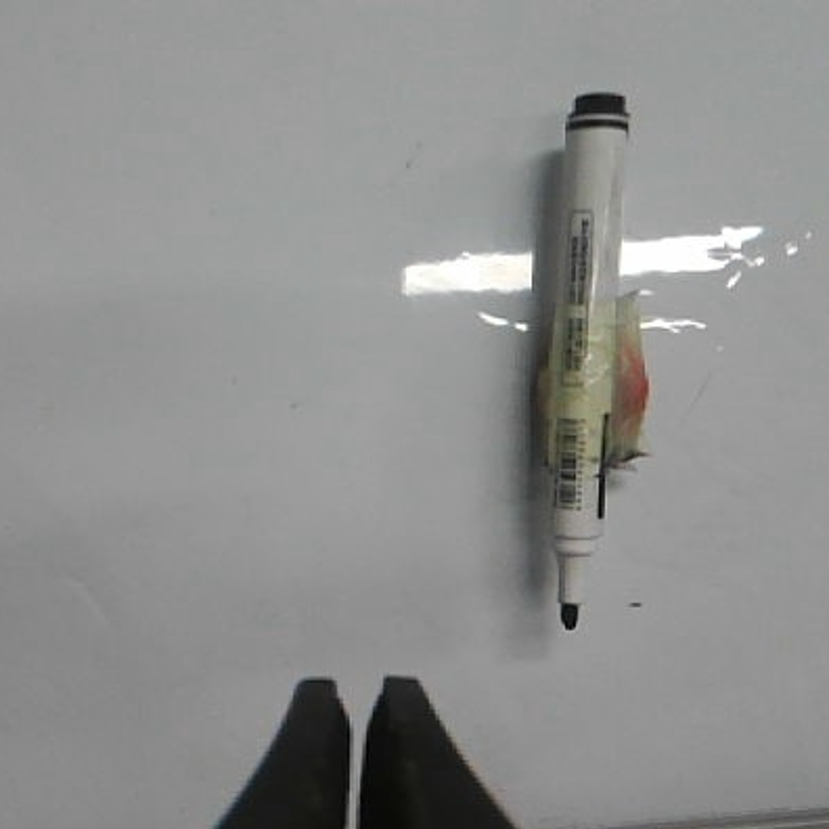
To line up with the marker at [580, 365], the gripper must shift right.
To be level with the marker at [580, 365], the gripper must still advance 152mm.
